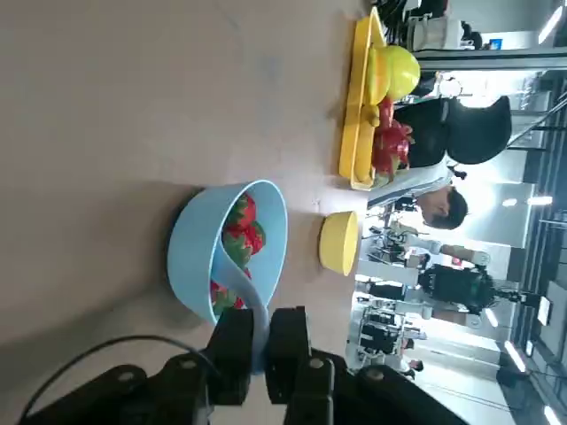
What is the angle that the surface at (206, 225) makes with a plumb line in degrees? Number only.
13
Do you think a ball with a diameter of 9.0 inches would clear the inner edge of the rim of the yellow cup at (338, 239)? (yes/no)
no
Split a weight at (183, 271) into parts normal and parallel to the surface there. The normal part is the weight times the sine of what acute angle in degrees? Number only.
12
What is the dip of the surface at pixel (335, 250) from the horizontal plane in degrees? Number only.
76
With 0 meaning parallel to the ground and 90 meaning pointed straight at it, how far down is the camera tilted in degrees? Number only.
23
